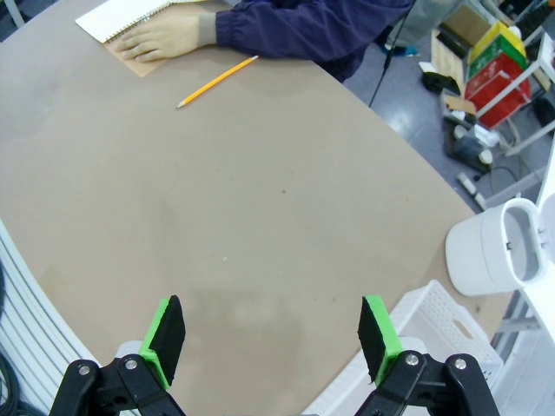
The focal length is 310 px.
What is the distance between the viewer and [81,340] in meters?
0.346

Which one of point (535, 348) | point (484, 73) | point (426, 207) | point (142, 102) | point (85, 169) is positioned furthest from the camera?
point (484, 73)

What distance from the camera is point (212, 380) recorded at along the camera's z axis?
14.36 inches

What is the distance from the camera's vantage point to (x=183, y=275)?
40.1 cm

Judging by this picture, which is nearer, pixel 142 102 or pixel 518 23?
pixel 142 102

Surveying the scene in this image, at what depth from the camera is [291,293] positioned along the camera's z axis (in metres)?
0.418

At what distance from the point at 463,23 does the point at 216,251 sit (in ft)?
8.823

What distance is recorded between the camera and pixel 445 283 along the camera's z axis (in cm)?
46.3

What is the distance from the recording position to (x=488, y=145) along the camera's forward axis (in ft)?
5.024

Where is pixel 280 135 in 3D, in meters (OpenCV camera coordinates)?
(0.005, -0.115, 0.490)

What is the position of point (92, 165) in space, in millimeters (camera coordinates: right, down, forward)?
(-282, -66, 422)

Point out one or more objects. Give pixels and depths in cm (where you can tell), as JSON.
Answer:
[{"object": "white mesh basket", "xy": [425, 333]}, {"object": "white round bin", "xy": [498, 252], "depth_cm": 35.5}, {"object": "yellow pencil", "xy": [217, 80], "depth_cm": 49.5}]

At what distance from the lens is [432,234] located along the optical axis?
0.485 meters

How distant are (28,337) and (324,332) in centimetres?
56.0

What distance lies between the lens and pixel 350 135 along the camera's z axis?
51.4 cm

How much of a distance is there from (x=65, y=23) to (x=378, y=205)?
750 mm

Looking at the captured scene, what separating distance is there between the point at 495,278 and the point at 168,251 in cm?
46.2

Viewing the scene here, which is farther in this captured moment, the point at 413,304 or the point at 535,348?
the point at 535,348
